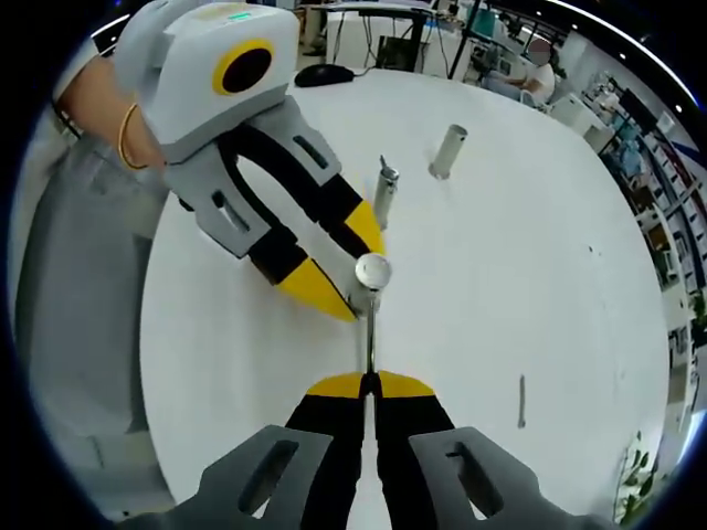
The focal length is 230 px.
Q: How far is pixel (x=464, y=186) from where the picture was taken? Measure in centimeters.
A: 24.2 cm
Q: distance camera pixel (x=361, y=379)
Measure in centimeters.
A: 10.3 cm
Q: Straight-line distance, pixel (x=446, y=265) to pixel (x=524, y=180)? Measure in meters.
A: 0.218 m
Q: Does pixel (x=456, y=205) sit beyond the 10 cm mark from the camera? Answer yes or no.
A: yes
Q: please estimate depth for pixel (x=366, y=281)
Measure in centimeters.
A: 11.7 cm
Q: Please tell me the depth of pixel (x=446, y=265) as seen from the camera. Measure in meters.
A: 0.198 m
